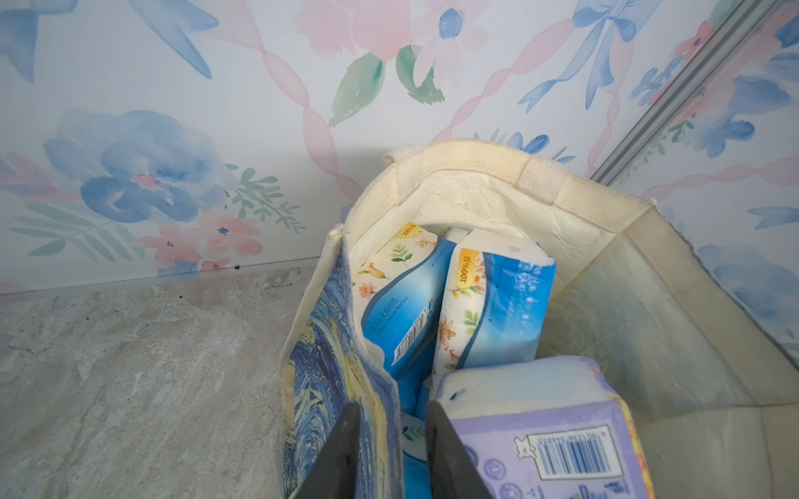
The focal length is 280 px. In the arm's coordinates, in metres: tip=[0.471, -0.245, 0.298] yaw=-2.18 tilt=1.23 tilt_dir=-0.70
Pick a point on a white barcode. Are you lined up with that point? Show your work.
White barcode: pixel (400, 350)
Spot straight below the gripper: (394, 412)
Error right in the image ≈ 0.022 m
Error up in the image ≈ 0.054 m
Image right, in the arm's axes = (cos(yaw), sin(yaw)) = (cos(-2.18), sin(-2.18)) = (-0.572, -0.820)
Image up, in the arm's axes = (-sin(yaw), cos(yaw)) = (0.820, -0.572)
Move = error right × image right + error up × image up = 0.022 × (-0.572, -0.820) + 0.054 × (0.820, -0.572) = (0.032, -0.049) m
New position = tip + move = (0.471, -0.245) + (0.032, -0.049) = (0.503, -0.294) m
Distance to move = √(0.032² + (-0.049)²) = 0.059 m
Lined up (within 0.02 m)? 0.059 ≥ 0.02, so no
